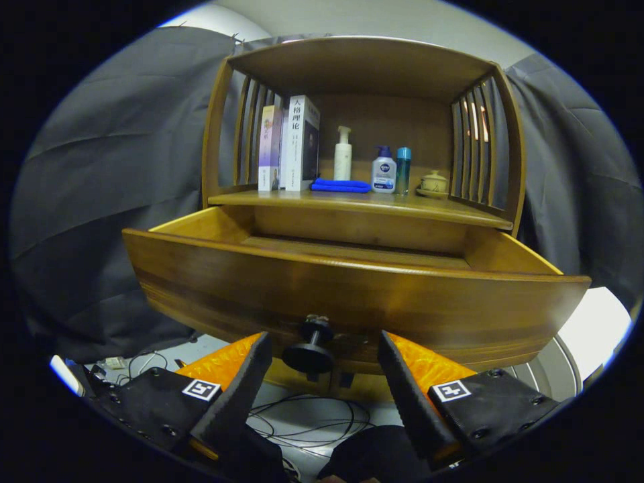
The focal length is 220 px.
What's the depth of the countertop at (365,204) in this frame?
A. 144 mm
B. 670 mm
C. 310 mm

C

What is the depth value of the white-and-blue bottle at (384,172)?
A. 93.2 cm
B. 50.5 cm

B

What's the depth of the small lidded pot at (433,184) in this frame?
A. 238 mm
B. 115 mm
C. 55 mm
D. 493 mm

D

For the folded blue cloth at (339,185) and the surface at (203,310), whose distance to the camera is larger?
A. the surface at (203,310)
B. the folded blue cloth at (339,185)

B

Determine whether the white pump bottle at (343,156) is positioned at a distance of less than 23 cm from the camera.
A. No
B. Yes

A

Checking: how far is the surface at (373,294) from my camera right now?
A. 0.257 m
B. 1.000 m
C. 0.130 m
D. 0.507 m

C

